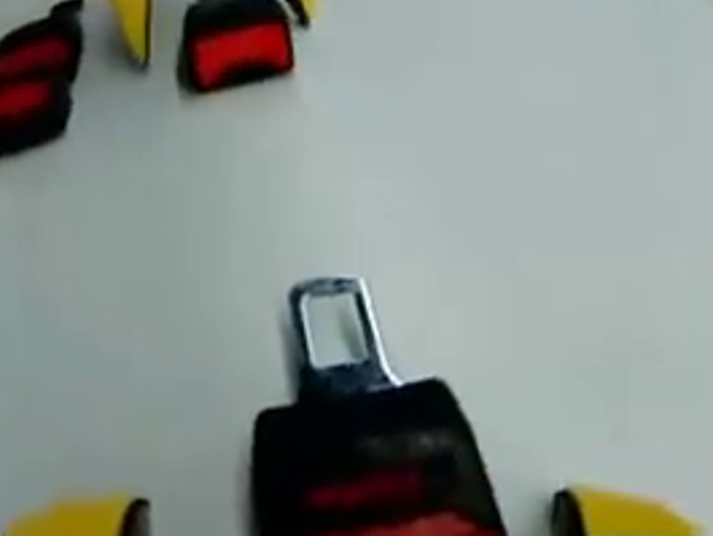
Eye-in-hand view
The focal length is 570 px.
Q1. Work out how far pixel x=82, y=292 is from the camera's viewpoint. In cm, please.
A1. 17.5 centimeters

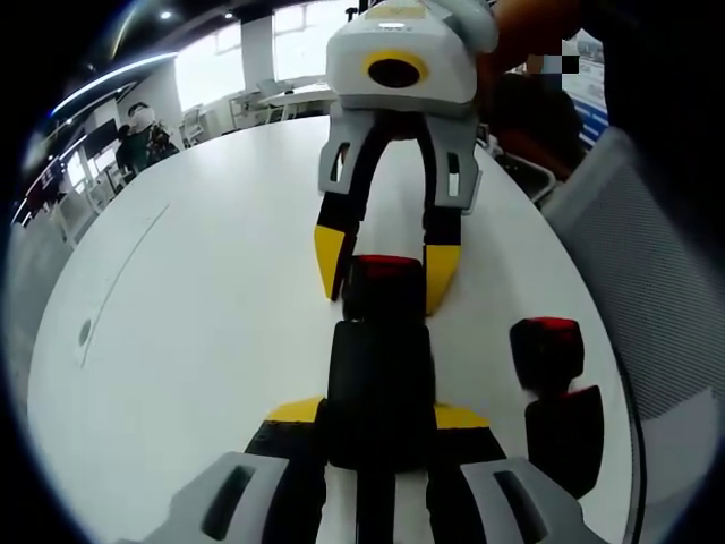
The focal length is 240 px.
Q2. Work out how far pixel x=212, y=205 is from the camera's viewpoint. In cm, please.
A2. 24.6 centimeters

